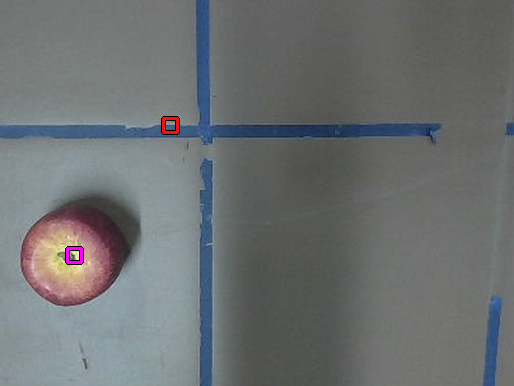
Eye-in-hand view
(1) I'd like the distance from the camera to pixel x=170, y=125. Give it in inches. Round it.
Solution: I'd say 18 inches.
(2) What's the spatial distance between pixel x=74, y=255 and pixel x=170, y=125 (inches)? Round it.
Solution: Just about 5 inches.
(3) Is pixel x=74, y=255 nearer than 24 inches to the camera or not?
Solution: Yes
